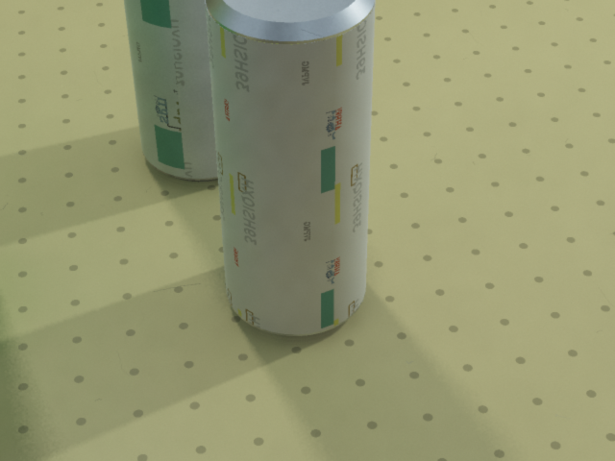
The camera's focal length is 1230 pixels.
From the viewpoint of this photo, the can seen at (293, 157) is 39.3 cm away.
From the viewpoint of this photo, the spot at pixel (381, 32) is 60.8 cm away.
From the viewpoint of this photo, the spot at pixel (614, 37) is 60.2 cm away.
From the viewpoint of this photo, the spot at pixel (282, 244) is 41.8 cm away.
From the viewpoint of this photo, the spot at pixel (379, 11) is 62.3 cm away.
